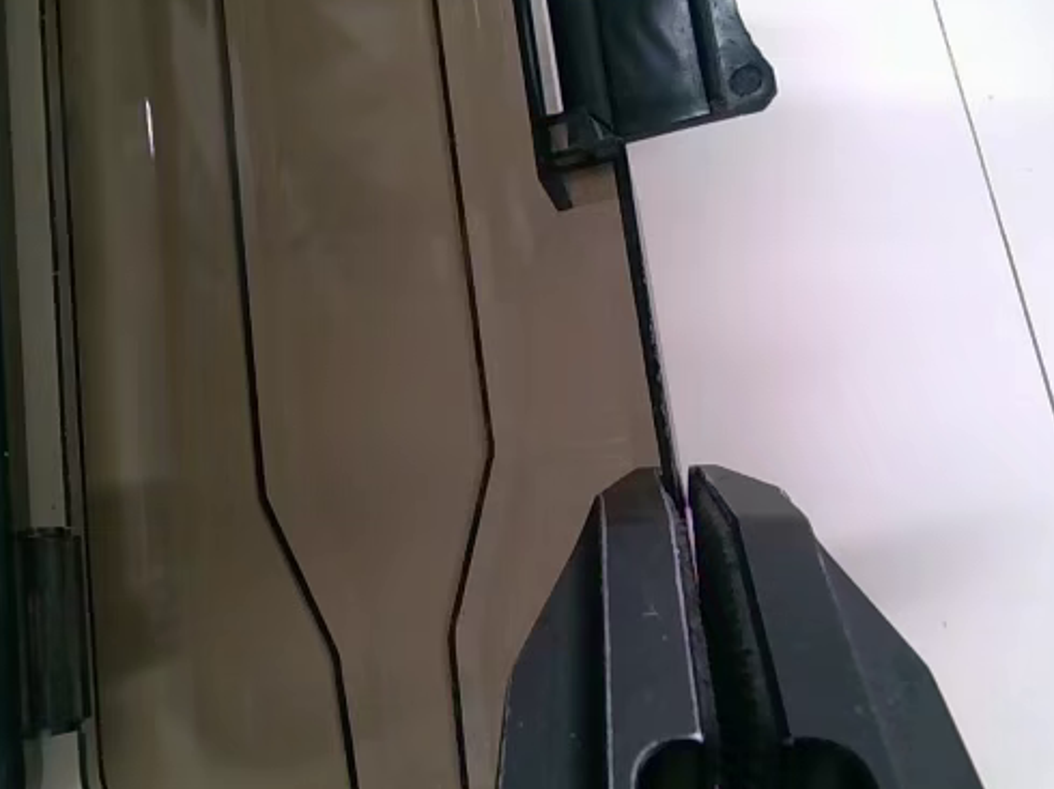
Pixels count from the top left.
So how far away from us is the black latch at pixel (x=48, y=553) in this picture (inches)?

It's roughly 5.4 inches from the lens.

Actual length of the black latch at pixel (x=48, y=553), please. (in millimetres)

Probably 32 millimetres.

